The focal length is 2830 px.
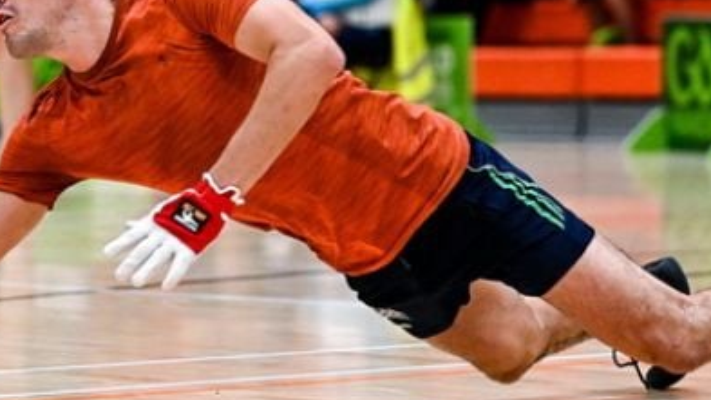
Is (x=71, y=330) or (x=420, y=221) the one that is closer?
(x=420, y=221)

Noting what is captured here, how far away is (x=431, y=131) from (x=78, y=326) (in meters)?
2.27

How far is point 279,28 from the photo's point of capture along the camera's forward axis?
5.03m

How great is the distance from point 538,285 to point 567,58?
43.6ft

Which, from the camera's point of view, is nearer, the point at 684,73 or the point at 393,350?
the point at 393,350

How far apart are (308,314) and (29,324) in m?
0.78

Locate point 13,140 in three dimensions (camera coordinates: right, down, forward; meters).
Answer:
(-0.65, -0.11, 5.40)

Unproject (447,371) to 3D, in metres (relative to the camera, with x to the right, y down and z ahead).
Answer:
(0.21, 0.39, 6.50)

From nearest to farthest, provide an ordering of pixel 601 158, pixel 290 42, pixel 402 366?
1. pixel 290 42
2. pixel 402 366
3. pixel 601 158

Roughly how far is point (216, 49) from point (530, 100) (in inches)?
540

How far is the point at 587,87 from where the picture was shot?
1856 centimetres

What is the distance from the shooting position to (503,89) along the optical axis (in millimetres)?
18995

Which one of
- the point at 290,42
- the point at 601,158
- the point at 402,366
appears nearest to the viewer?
the point at 290,42

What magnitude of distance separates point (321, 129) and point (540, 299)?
827mm

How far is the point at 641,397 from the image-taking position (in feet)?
19.5

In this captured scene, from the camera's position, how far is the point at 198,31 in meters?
5.23

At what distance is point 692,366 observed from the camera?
5503mm

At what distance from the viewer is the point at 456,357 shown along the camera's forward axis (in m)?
6.42

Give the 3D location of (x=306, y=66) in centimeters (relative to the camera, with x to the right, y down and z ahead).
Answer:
(-9, -24, 500)

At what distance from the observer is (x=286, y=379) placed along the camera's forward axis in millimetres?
6310

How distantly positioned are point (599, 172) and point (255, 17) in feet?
32.0

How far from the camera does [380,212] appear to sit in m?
5.34
